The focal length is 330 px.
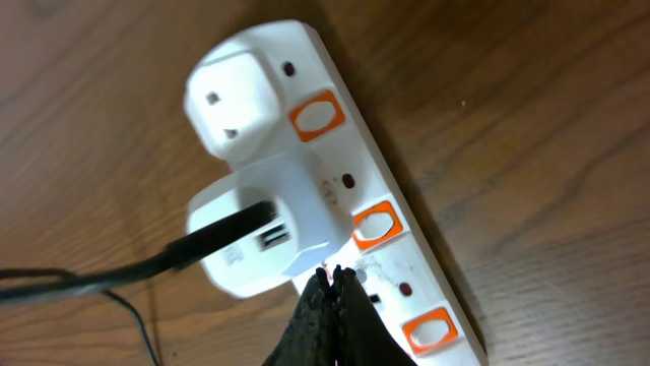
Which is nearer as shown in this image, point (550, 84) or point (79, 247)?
point (550, 84)

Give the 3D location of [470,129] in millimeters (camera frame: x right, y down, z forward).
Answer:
(64, -22, 142)

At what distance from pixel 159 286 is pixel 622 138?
280 mm

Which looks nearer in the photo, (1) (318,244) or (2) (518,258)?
(1) (318,244)

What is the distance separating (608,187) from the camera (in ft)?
0.421

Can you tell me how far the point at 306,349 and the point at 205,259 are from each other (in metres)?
0.092

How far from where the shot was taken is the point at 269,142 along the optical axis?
0.150 metres

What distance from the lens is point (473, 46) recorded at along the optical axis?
134 mm

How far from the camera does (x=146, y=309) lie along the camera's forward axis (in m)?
0.257

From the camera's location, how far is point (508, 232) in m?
0.146

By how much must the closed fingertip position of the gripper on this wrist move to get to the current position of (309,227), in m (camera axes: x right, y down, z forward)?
(-0.004, -0.019, 0.022)

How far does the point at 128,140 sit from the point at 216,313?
0.133 meters

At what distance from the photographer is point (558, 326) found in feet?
0.484

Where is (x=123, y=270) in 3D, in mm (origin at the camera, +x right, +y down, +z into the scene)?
(-52, 23, 85)

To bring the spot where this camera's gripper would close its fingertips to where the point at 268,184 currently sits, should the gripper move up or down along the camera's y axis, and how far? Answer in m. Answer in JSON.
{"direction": "up", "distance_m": 0.034}

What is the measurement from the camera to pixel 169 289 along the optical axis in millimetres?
241

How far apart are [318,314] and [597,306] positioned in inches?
5.50

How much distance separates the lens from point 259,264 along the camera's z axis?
0.127 meters

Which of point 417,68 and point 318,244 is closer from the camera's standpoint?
point 318,244

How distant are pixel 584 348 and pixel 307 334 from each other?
0.152 metres

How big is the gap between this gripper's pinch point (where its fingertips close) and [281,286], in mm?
113

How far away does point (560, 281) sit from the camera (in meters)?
0.143

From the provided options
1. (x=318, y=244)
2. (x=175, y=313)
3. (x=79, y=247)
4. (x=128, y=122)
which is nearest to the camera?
(x=318, y=244)

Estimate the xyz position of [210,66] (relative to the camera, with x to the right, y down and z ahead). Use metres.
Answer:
(-0.051, -0.052, 0.150)

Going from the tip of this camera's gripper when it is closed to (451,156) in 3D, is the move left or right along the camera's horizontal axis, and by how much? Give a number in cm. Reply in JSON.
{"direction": "right", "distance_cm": 5.8}

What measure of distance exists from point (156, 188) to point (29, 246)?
184 millimetres

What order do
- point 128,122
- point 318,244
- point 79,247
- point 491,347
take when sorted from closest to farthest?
point 318,244 → point 491,347 → point 128,122 → point 79,247
